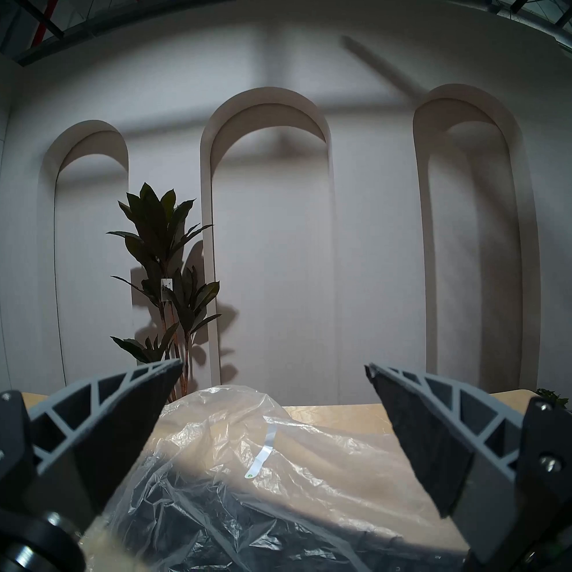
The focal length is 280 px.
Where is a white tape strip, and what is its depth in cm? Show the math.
Position in the image: (266, 449)
Edges: (251, 479), (276, 425)
Apparent size = √((276 − 251)² + (479 − 425)²) = 60 px
Physical size ≈ 6.3 cm
Distance = focal length × physical size ÷ apparent size = 280 × 6.3 ÷ 60 = 29.4 cm
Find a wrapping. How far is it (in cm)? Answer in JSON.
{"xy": [210, 434], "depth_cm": 30.6}
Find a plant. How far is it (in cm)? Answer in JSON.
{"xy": [161, 237], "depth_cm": 145.4}
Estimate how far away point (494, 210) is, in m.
1.673
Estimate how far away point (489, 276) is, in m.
1.687
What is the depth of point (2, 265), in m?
1.816
